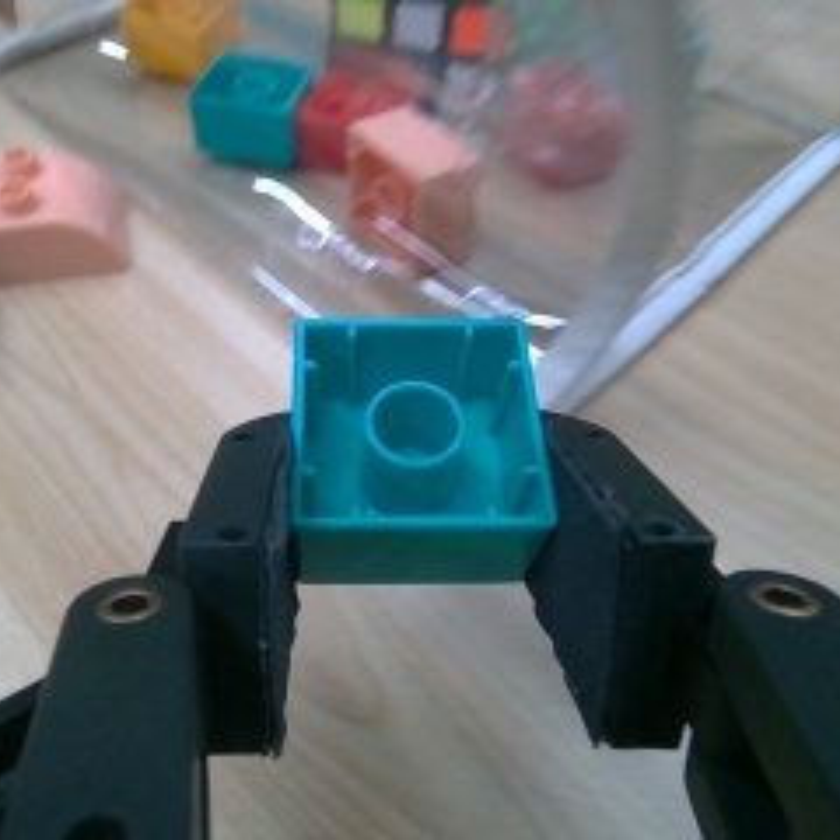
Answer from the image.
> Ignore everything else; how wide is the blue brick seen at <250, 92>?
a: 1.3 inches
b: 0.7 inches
a
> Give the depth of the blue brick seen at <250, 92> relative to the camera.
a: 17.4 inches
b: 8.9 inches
b
